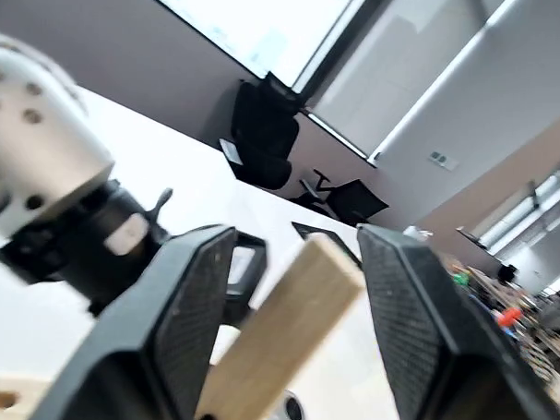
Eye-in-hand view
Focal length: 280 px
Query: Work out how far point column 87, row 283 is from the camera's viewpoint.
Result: 16.7cm
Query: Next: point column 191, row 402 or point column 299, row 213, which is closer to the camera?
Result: Point column 191, row 402
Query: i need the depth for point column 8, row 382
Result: 19.2cm
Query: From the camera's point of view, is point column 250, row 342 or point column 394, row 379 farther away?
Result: Point column 250, row 342
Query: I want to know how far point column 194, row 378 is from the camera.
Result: 7.2cm
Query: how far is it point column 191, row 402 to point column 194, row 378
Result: 0.6cm
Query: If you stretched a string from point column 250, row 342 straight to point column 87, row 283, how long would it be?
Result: 10.2cm
